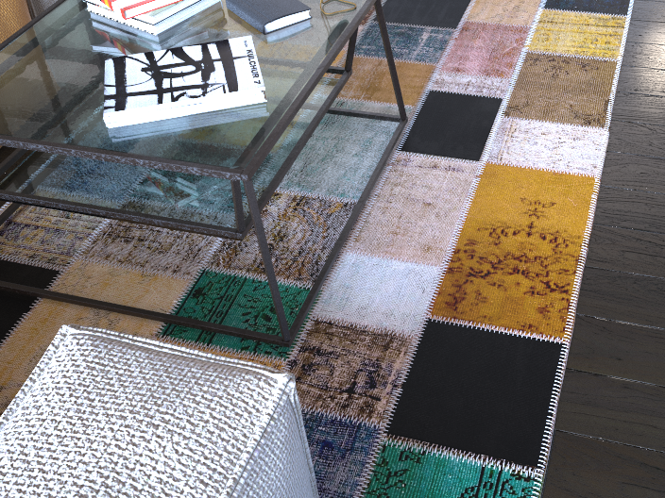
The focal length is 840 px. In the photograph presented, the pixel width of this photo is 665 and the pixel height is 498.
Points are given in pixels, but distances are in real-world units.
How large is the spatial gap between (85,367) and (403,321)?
967mm

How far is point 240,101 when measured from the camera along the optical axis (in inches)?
64.4

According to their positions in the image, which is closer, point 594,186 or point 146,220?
point 146,220

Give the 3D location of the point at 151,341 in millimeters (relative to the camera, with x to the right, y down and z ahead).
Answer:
(-183, 94, 863)

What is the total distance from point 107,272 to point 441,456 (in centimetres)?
89

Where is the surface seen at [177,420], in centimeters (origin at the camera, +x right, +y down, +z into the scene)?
(-14, 15, 76)

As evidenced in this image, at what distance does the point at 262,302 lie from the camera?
1801 mm

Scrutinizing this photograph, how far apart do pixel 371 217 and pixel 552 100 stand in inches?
27.3

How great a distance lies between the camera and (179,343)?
5.68 ft

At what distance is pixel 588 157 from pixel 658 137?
0.73ft

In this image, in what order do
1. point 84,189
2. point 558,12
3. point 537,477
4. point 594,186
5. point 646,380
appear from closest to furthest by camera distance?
point 537,477, point 646,380, point 84,189, point 594,186, point 558,12

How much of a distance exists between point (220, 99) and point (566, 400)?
87cm

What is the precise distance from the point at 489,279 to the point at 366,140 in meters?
0.62

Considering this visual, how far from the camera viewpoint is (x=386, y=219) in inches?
77.6

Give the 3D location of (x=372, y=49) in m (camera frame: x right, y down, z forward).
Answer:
(0.13, -0.62, 2.60)

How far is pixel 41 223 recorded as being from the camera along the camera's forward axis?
2084mm

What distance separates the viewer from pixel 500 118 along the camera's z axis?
7.39ft

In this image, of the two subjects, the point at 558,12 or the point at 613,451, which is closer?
the point at 613,451

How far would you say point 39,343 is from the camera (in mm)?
1773

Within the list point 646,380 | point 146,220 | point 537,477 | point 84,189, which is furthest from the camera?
point 84,189

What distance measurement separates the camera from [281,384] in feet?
2.61

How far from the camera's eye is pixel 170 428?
0.76 meters

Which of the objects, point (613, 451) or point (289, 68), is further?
point (289, 68)
